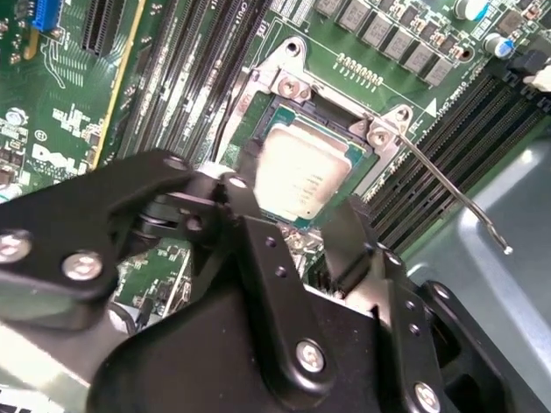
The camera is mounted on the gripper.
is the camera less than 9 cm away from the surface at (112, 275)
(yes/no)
Yes
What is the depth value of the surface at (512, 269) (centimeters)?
The depth is 15 cm.
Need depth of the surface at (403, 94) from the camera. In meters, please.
Approximately 0.15 m.
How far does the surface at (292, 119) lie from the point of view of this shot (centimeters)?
I'd estimate 15 cm.
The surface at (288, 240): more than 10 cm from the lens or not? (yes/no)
Yes
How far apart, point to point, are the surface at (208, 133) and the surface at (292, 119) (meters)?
Close to 0.04 m.
